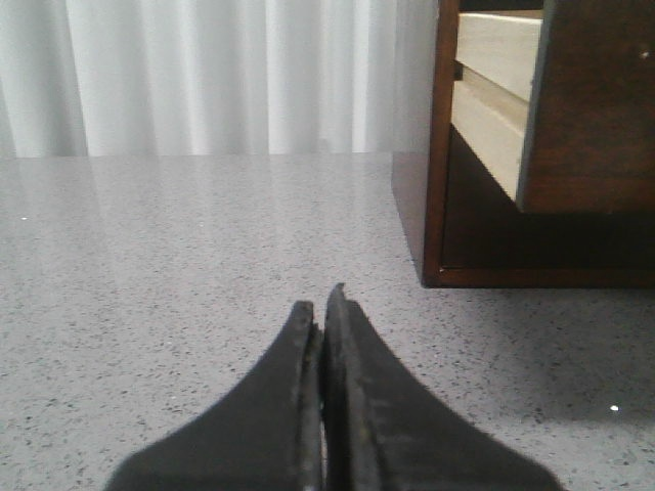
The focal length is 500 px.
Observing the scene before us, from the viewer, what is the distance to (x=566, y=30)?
14.9 centimetres

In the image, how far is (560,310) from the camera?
318mm

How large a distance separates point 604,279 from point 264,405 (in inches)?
13.15

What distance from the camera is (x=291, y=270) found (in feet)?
1.250

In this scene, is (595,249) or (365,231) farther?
(365,231)

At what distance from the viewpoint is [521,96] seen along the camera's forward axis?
17.7 cm

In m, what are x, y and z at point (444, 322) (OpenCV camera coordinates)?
(0.071, 0.061, 0.308)

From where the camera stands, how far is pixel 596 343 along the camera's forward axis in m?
0.285

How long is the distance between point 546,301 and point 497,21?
190mm

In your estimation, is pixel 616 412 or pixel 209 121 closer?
pixel 616 412

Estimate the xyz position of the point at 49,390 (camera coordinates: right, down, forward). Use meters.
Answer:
(-0.141, 0.085, 0.257)

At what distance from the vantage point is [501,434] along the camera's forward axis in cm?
22.4

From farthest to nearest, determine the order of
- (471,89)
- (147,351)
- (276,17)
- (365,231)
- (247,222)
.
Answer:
(276,17) → (247,222) → (365,231) → (147,351) → (471,89)

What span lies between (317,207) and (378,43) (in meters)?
0.308

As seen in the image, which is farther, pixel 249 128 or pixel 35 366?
pixel 249 128

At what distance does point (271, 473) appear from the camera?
0.052 meters

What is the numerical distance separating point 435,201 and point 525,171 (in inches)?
6.23

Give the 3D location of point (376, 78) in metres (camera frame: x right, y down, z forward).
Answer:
(0.069, -0.208, 0.723)

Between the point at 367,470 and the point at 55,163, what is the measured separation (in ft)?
2.626

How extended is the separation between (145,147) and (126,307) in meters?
0.490

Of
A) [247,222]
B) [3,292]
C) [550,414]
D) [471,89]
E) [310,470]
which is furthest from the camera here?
[247,222]

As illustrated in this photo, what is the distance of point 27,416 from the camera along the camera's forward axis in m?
0.239

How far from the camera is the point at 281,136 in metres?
0.760
